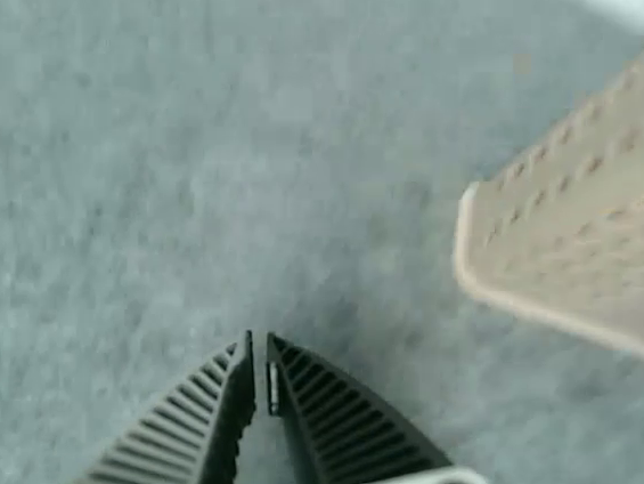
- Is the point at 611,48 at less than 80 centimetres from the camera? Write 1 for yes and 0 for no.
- 1
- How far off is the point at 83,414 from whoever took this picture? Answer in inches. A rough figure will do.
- 8 inches
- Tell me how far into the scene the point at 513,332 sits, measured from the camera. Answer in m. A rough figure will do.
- 0.24 metres
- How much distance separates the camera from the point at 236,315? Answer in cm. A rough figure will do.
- 22 centimetres
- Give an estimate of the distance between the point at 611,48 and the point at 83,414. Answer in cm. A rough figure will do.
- 34 centimetres
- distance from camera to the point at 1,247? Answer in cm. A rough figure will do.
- 22 centimetres
